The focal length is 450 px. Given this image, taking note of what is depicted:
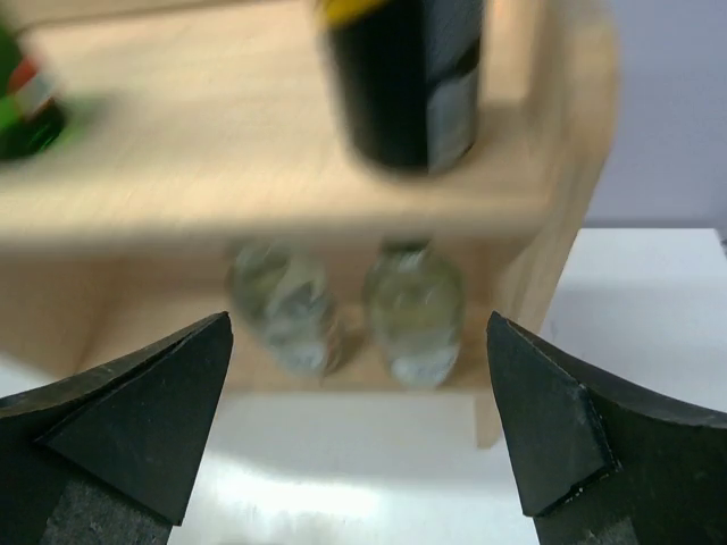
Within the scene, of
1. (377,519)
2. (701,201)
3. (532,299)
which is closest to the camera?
(532,299)

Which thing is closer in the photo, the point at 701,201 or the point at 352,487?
the point at 352,487

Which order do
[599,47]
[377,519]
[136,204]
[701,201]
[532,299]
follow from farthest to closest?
[701,201]
[377,519]
[532,299]
[136,204]
[599,47]

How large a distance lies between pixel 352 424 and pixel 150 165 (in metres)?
0.433

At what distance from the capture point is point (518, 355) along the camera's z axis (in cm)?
11.5

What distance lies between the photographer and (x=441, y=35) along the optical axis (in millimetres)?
131

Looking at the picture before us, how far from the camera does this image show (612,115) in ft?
0.462

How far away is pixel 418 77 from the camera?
0.460 feet

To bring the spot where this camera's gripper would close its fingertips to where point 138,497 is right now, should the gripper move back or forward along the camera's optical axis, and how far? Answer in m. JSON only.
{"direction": "back", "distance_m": 0.057}

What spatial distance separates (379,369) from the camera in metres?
0.368

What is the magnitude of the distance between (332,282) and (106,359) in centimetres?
22.1

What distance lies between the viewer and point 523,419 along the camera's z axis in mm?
111

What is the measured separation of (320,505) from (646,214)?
59.2cm

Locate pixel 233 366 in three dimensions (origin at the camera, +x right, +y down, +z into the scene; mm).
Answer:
(-121, 83, 387)

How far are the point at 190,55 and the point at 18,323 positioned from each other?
255 mm

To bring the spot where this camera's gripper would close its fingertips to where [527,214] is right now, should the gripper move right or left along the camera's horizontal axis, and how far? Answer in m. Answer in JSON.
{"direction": "right", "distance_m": 0.064}

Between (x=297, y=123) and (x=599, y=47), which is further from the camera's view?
(x=297, y=123)

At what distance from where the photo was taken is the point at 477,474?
50.9cm

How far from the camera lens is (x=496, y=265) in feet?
1.099

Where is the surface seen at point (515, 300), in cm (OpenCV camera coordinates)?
(8.4, 1.8, 26.2)

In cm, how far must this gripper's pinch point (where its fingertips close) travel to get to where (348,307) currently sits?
25.6

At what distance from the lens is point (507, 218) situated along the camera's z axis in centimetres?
17.1

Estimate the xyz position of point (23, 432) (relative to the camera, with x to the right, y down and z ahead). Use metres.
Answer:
(-0.049, 0.023, 0.062)

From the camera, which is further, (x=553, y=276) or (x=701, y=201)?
(x=701, y=201)

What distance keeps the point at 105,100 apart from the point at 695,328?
67.3 cm

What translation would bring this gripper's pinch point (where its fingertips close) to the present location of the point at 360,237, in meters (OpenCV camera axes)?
(0.000, -0.032, 0.035)

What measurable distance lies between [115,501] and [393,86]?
0.430 feet
